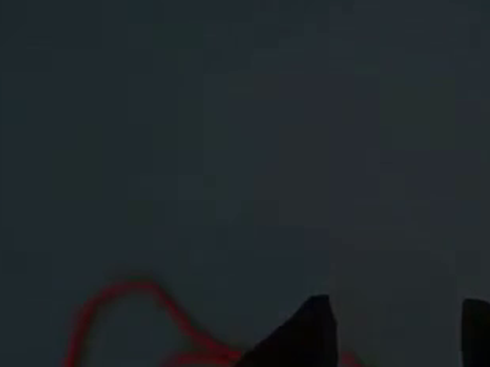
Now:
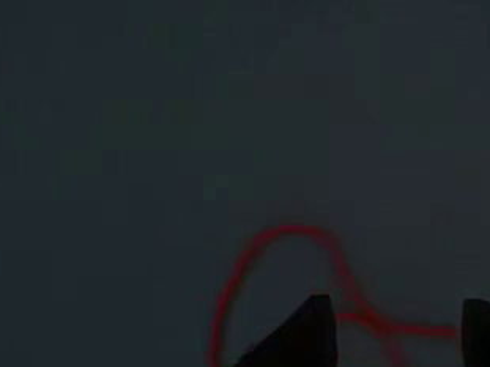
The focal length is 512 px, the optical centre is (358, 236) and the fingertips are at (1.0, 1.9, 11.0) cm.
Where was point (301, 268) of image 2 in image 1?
[148, 329]
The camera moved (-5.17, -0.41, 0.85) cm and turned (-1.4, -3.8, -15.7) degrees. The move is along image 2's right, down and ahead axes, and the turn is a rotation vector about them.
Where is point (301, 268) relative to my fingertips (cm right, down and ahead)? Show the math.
Same point in image 1: (148, 329)
Lens distortion: small
With the camera's turn undone = (148, 329) rotated by (1.4, 3.8, 15.7) degrees = (172, 260)
Shift in x = 172 - 301 = -129 px
Pixels from centre = 172 - 358 = -186 px
Depth = (focal length × move right - pixels from centre × move ahead) / shift = (512 × (-5.17) - (-186) × 0.85) / (-129) = (-2647.04 - (-158.1)) / (-129) = -2488.94 / (-129) = 19.3 cm
Right of the camera = (x - centre x) × depth / focal length = (301 - 358) × 19.3 / 512 = -2.1 cm
Down from the camera = (y - centre y) × depth / focal length = (268 - 236) × 19.3 / 512 = 1.2 cm
From the fingertips = (right, down, depth) - fingertips = (-2.1, 1.2, 19.3) - (1.0, 1.9, 11.0) = (-3.1, -0.7, 8.3) cm
Would closing now pinch that exact spot? no
